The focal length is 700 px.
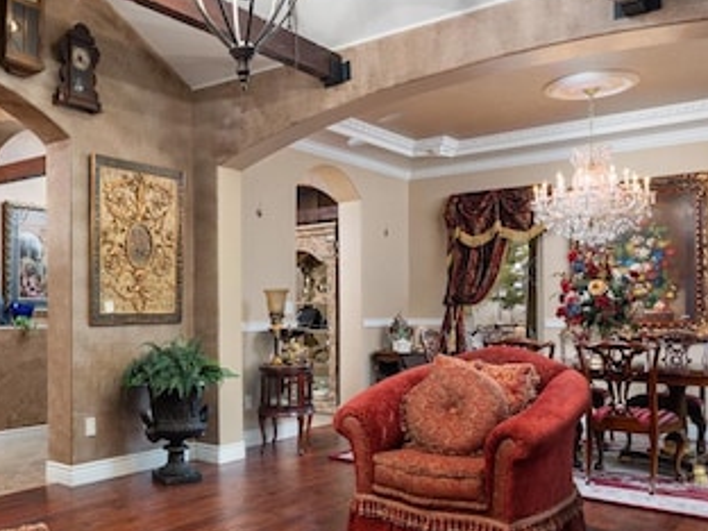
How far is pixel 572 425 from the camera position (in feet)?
11.8

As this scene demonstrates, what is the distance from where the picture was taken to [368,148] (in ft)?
24.1

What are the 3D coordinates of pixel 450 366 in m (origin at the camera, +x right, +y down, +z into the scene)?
(0.47, 0.52, 3.71)

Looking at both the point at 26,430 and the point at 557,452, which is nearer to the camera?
the point at 557,452

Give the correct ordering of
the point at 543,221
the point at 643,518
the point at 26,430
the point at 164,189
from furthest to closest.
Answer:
the point at 543,221, the point at 26,430, the point at 164,189, the point at 643,518

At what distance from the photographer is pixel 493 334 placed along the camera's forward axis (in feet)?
24.8

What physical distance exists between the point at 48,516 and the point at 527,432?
258 cm

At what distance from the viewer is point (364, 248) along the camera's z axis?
24.9 feet

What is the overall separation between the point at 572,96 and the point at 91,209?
396cm

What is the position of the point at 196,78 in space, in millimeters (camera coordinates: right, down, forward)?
(-1210, -1418, 5295)

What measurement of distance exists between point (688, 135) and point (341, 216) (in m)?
3.19

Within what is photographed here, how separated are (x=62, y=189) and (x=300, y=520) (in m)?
2.63

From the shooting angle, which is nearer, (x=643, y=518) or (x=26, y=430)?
(x=643, y=518)

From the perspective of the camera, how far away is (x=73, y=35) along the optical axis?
4.44 metres

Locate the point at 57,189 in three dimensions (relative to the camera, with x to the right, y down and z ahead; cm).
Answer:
(-200, -52, 452)

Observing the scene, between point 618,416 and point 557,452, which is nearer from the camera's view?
point 557,452

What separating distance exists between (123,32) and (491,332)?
4.69 meters

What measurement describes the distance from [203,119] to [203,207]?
68 centimetres

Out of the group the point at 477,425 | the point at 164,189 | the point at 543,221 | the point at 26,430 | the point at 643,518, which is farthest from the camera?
the point at 543,221

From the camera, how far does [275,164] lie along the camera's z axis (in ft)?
21.2

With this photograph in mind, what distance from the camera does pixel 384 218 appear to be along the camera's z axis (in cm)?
796

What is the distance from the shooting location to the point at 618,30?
13.0ft

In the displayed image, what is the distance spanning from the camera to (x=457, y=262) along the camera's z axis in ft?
26.4
